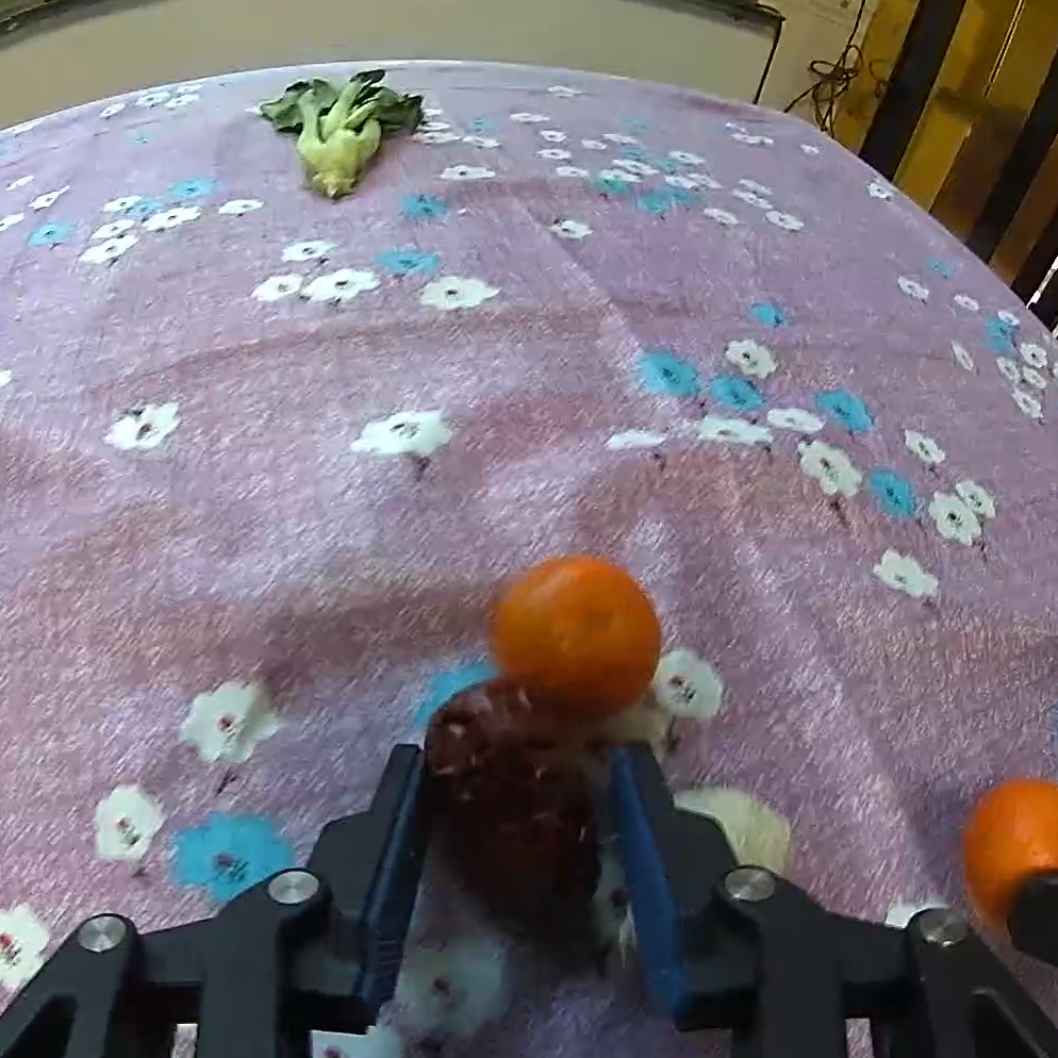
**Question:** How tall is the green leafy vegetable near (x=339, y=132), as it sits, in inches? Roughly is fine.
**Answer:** 1 inch

